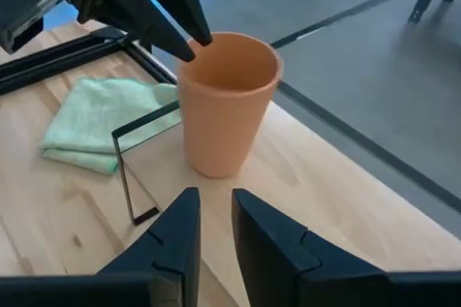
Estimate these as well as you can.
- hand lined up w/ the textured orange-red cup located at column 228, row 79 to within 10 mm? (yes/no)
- no
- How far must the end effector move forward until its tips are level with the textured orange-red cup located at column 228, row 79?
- roughly 215 mm
